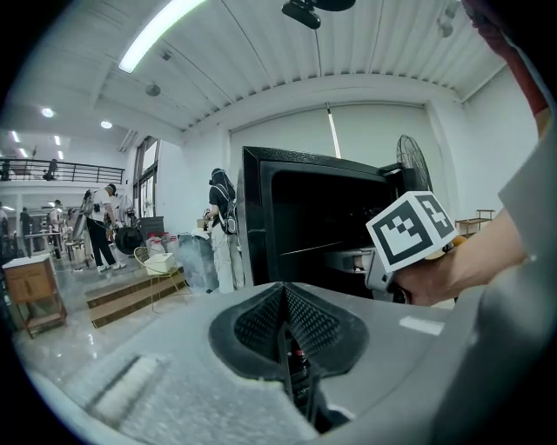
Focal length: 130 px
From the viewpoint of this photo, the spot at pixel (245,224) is 6.2 in away.
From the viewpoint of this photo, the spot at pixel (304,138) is 67.7 in away.
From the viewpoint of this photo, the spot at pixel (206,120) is 73.4 in away.
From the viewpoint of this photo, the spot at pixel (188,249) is 62.3 in away.
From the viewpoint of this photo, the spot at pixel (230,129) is 78.8 in away.
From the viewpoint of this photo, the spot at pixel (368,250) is 6.4 in away.
